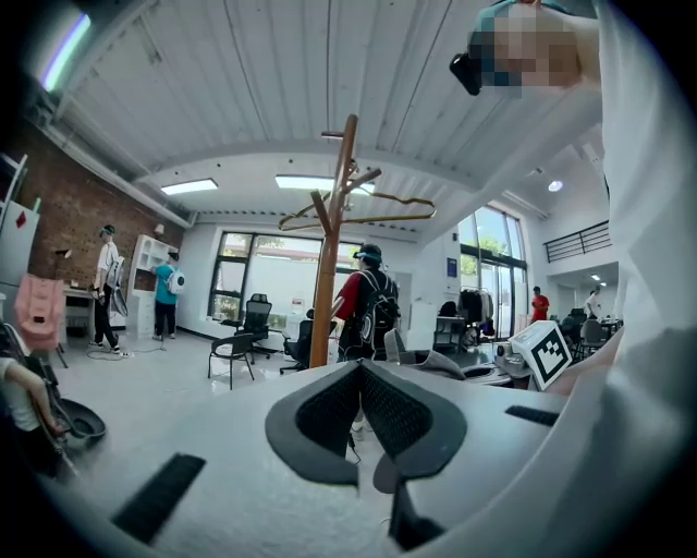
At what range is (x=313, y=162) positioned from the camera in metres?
1.859

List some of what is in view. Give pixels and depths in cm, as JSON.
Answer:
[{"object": "rack", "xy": [332, 239], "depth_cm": 31.6}]

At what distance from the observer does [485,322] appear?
3.310m

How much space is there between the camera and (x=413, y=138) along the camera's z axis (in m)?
1.381

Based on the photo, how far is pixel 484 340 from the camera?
3.600 m

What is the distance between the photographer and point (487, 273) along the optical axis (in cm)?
410.3

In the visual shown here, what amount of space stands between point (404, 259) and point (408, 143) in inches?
94.94

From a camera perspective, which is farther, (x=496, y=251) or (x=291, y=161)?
(x=496, y=251)

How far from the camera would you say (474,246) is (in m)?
4.019

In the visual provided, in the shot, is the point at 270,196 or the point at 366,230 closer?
the point at 270,196

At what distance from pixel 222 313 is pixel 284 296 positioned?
62.97 inches

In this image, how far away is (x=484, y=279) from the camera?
4.057 m

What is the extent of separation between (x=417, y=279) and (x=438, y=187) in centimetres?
197.0

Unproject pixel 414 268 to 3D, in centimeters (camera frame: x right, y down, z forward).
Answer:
(136.1, -24.5, 355.2)

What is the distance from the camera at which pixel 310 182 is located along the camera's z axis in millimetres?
1732

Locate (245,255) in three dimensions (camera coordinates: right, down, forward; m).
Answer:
(-2.526, -0.564, 3.443)

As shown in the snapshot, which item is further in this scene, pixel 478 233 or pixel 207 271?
pixel 478 233

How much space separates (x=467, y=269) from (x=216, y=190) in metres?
6.011
